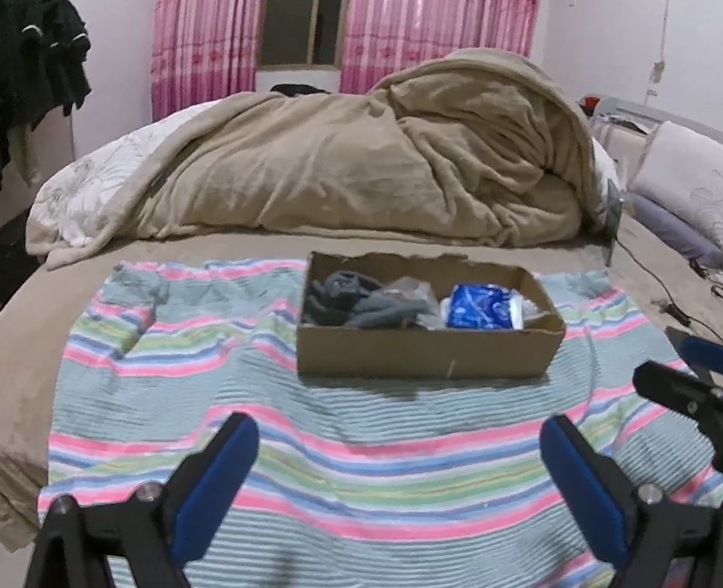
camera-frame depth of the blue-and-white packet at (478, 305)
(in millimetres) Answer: ~324 mm
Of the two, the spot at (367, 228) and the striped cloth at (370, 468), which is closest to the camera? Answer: the striped cloth at (370, 468)
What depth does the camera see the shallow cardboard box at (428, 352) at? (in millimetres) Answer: ~304 mm
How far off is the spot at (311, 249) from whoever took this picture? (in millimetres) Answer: ~585 mm
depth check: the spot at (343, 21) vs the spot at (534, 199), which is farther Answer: the spot at (343, 21)
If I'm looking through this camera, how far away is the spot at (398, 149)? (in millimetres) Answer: ~611 mm
